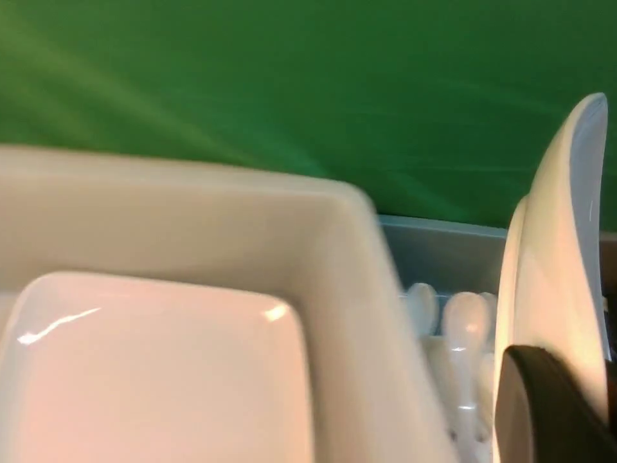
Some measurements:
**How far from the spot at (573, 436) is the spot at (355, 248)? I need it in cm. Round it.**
39

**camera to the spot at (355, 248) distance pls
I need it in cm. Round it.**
47

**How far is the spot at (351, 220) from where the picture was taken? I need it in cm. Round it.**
49

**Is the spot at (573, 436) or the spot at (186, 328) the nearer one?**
spot at (573, 436)

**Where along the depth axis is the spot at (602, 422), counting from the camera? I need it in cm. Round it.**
9

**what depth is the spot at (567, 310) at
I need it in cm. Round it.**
11

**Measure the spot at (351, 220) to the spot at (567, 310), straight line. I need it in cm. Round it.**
38

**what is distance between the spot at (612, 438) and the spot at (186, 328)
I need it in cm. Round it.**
44

